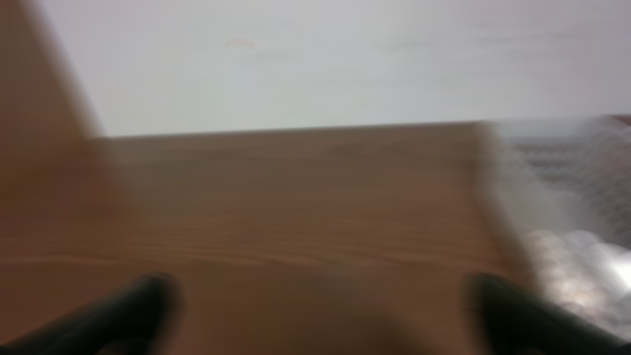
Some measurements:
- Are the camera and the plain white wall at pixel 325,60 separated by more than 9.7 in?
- yep
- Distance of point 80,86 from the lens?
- Point 80,86 sits 24.4 in from the camera.
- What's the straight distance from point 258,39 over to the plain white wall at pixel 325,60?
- Going straight from point 258,39 to the plain white wall at pixel 325,60 covers 4.7 in.
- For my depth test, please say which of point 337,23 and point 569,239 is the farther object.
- From the camera's viewpoint, the farther of point 337,23 and point 569,239 is point 337,23.
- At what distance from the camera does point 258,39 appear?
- The image puts point 258,39 at a depth of 21.5 in.
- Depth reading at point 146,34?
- Seen from the camera, point 146,34 lies at a depth of 21.9 in.
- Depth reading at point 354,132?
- Seen from the camera, point 354,132 lies at a depth of 23.3 in.
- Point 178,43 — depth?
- Point 178,43 sits 22.0 in from the camera.
